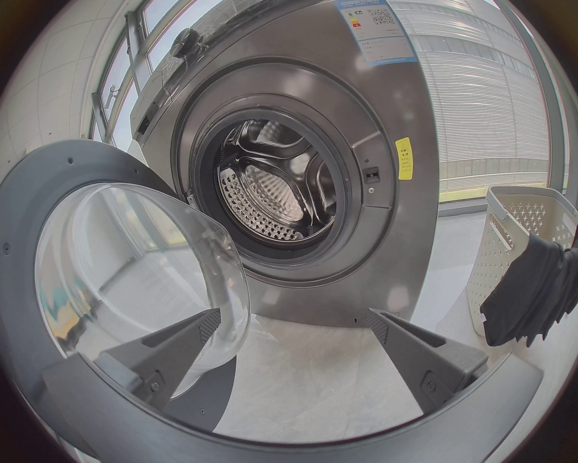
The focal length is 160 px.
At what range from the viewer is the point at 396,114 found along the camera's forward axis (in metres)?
0.135

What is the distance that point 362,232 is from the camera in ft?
0.794

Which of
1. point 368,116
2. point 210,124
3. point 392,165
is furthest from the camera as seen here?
point 210,124

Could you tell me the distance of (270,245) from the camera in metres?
0.398

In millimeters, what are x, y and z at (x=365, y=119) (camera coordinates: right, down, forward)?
(92, -135, 152)

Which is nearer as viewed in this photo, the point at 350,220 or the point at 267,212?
the point at 350,220

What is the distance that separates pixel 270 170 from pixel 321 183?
0.607 feet

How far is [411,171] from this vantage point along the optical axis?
0.540 feet

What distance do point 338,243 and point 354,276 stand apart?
88 mm

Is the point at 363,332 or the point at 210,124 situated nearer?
the point at 210,124

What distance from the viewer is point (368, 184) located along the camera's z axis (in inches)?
7.84

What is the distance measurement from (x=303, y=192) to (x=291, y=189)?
43 mm

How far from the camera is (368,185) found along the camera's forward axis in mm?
200

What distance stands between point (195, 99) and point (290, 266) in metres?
0.370

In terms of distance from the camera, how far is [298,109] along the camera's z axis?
0.563ft

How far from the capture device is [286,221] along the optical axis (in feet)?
1.970

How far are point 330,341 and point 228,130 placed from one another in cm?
60.3

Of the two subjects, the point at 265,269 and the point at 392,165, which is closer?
the point at 392,165

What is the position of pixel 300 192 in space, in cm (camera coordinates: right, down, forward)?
(4.0, -13.6, 54.1)

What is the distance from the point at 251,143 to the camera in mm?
508

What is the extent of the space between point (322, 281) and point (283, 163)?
0.390 m

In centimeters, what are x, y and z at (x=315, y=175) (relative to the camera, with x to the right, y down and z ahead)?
(8.3, -18.2, 49.0)

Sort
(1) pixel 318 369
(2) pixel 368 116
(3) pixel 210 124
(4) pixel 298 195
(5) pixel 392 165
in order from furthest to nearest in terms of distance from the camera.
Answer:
(4) pixel 298 195
(1) pixel 318 369
(3) pixel 210 124
(5) pixel 392 165
(2) pixel 368 116
